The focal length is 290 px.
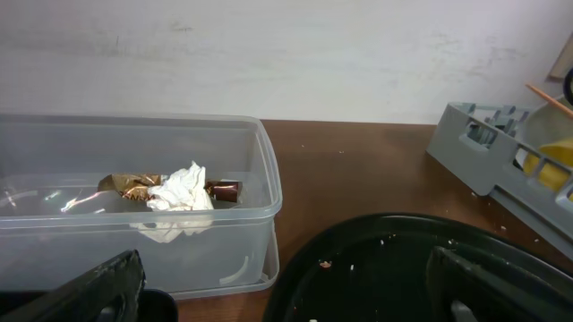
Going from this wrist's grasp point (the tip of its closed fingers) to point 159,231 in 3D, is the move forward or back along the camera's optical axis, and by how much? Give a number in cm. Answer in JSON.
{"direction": "forward", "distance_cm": 10.8}

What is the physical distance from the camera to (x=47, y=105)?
54.0 cm

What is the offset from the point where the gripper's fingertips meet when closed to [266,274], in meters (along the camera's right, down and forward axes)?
(-0.020, 0.079, 0.194)

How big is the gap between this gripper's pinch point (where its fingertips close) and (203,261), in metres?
0.16

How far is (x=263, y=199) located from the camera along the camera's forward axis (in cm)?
26.3

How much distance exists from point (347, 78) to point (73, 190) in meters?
0.53

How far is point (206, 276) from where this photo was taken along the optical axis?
0.795ft

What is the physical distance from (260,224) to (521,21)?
775mm

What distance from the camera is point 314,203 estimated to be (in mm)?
404

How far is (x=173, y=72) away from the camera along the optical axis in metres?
0.55

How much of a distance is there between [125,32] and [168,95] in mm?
126

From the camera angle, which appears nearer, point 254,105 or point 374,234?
point 374,234

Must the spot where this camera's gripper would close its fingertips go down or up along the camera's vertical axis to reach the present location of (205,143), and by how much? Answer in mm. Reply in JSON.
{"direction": "up", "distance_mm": 57}

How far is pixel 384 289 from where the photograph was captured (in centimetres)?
29.1

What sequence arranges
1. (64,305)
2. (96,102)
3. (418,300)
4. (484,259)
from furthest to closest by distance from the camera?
1. (96,102)
2. (484,259)
3. (418,300)
4. (64,305)

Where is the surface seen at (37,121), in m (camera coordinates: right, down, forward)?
(-0.280, -0.045, 0.323)

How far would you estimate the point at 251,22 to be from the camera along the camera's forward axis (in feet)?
1.76

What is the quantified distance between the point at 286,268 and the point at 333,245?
0.226 ft

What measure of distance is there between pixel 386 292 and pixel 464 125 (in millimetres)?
358

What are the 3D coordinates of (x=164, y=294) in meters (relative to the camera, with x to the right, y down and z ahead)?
(-0.091, 0.098, 0.213)

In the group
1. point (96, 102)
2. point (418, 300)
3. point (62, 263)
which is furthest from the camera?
point (96, 102)

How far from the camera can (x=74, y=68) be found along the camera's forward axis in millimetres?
518

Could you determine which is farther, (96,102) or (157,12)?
(96,102)

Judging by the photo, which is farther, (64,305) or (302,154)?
(302,154)

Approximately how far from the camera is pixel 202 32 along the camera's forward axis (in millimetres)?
528

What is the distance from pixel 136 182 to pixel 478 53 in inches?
29.30

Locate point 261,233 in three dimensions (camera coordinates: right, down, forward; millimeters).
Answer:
(-19, 55, 224)
